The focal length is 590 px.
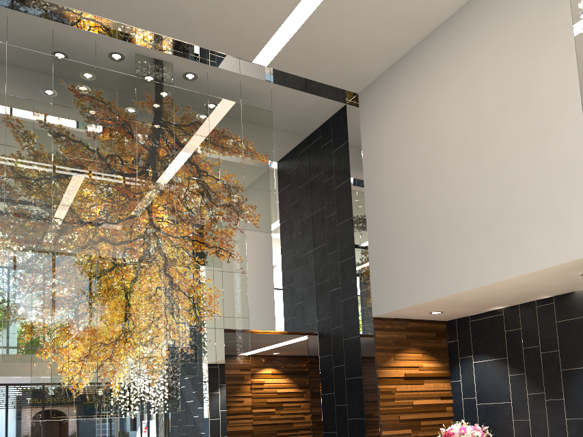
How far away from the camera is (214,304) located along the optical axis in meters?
7.07

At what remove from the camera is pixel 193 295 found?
6.98 metres

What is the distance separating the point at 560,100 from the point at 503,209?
3.57ft

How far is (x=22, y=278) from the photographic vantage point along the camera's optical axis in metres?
6.14

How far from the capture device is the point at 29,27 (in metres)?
7.18

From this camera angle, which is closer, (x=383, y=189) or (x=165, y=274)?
(x=165, y=274)

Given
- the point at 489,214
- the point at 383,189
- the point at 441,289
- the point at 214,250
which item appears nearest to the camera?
the point at 489,214

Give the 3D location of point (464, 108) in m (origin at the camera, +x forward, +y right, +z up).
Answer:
(6.76, 1.89, 1.18)

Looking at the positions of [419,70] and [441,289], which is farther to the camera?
[419,70]

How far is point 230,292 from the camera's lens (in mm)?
7230

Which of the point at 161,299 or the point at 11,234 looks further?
the point at 161,299

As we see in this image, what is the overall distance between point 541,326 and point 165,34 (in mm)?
5533

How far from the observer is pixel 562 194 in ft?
17.8

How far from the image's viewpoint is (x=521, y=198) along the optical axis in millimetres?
5842

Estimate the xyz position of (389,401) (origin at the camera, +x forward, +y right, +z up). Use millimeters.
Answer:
(7343, 1280, -2352)

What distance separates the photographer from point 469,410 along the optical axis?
24.8ft

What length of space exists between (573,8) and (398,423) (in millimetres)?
4880

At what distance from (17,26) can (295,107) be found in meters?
3.58

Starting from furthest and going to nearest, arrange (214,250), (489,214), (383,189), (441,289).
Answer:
(383,189), (214,250), (441,289), (489,214)

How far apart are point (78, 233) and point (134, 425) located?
2.43 m

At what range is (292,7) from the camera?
276 inches

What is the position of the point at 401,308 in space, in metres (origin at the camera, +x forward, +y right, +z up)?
(7.15, 1.35, -1.09)

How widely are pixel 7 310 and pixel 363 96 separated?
17.3ft
